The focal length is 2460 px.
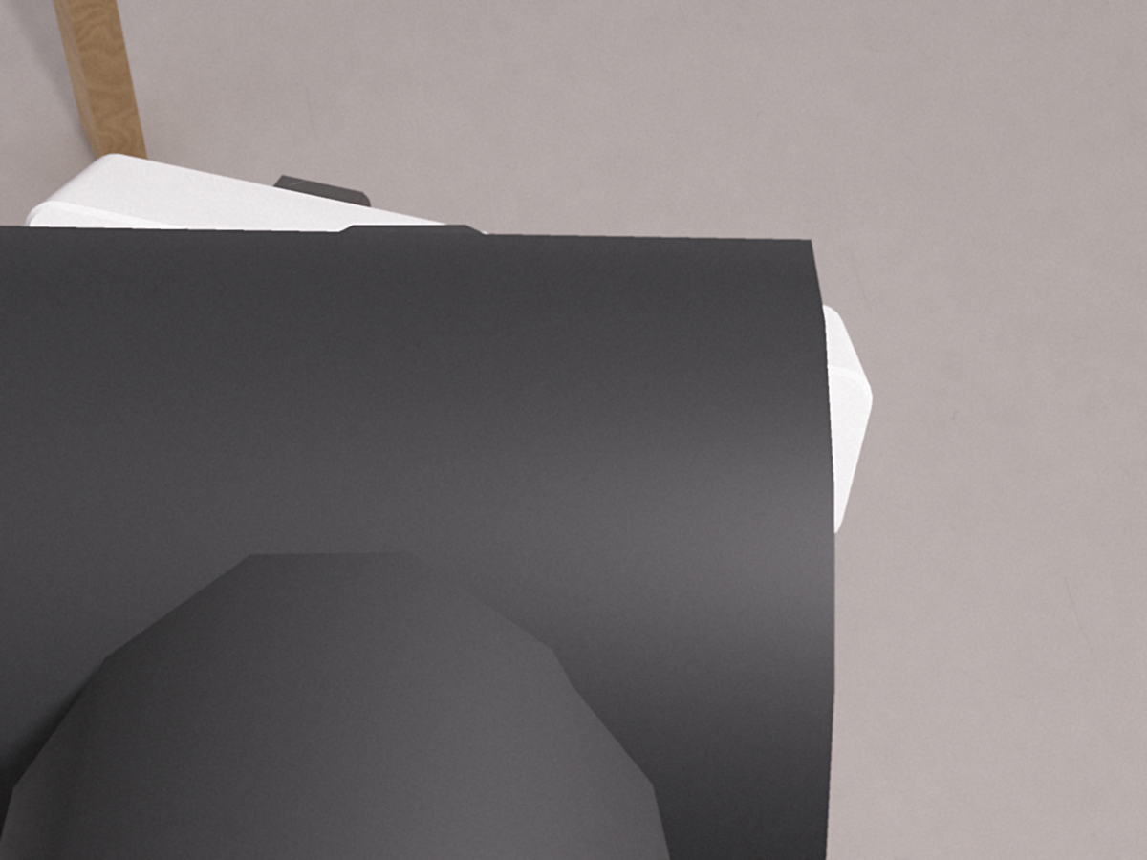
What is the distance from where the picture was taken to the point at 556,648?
25.8 cm

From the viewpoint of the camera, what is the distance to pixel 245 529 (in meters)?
0.260

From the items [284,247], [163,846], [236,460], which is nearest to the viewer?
[163,846]

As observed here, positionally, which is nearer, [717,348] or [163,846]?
[163,846]

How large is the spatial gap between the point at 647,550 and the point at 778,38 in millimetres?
2118

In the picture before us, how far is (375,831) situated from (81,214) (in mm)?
215

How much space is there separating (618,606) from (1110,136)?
208.6cm

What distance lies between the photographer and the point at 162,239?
0.949ft

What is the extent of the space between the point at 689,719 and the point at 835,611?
1.723 m

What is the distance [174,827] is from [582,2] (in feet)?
7.139

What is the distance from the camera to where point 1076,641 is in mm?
1952

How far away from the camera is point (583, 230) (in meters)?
2.194

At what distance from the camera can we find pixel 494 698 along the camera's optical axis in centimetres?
24.8

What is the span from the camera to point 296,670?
24.5 centimetres

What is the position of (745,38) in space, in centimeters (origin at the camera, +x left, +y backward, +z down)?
(-16.3, -233.3, -37.1)

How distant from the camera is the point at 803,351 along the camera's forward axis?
270 mm

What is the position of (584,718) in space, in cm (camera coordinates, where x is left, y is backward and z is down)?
(-0.1, -25.5, 3.0)

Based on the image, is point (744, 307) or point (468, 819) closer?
point (468, 819)

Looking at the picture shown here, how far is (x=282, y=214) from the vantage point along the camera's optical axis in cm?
44.8

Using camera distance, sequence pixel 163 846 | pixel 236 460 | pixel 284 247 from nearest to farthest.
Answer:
1. pixel 163 846
2. pixel 236 460
3. pixel 284 247

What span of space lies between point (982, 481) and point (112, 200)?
5.470ft

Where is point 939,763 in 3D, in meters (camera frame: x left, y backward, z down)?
(-0.280, -1.888, 0.255)
